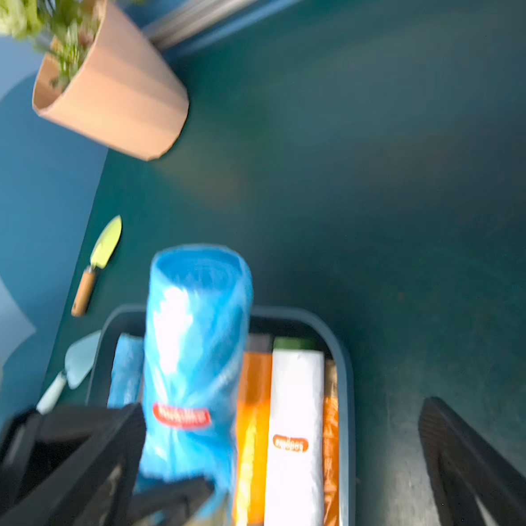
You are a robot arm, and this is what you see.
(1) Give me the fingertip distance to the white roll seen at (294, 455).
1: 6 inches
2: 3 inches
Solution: 1
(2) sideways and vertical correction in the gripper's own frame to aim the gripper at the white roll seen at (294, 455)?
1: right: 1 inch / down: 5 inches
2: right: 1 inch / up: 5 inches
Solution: 1
